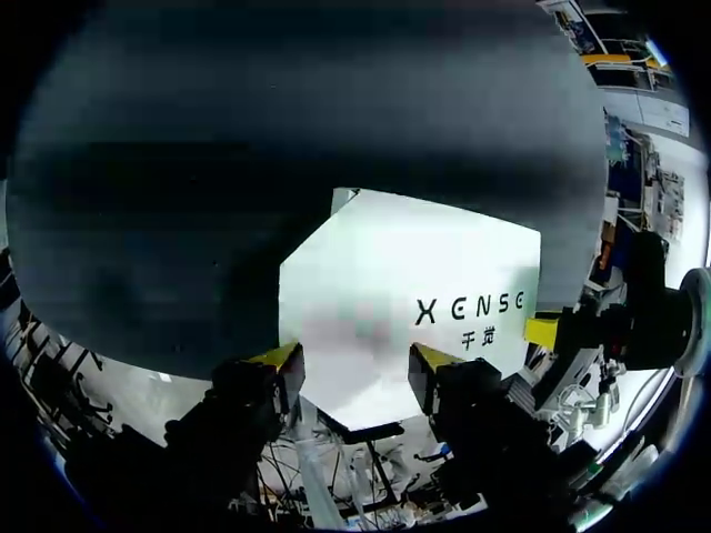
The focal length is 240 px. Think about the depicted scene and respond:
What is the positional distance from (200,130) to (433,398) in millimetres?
197

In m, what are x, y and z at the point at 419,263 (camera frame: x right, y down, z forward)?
(0.035, 0.002, 0.130)

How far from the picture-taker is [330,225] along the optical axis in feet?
0.37

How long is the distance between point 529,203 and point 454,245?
0.17 metres

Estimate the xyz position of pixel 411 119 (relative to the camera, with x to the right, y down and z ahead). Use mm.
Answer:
(41, -107, 151)

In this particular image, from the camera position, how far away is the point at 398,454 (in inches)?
71.87

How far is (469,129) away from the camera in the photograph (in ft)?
0.55

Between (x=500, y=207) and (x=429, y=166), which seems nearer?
(x=429, y=166)

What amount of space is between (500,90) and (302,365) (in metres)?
0.29

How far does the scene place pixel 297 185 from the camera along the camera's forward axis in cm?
14.6

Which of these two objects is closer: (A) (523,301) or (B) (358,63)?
(B) (358,63)

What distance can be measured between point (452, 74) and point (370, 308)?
0.20 meters

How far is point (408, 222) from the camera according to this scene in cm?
12.8

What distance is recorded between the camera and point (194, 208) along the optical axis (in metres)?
0.13

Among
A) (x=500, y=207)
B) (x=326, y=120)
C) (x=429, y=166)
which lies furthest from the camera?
(x=500, y=207)

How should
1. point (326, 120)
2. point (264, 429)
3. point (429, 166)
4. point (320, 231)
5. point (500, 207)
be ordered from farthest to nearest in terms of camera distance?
point (500, 207) > point (429, 166) > point (326, 120) > point (320, 231) > point (264, 429)

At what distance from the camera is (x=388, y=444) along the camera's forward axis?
1.78 m

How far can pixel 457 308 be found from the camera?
0.14m

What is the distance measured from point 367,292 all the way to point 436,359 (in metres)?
0.05

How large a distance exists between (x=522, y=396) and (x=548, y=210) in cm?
181.7

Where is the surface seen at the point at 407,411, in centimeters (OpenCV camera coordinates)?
(3.3, 10.1, 13.1)

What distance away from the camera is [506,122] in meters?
0.17

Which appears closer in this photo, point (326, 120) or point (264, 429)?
point (264, 429)
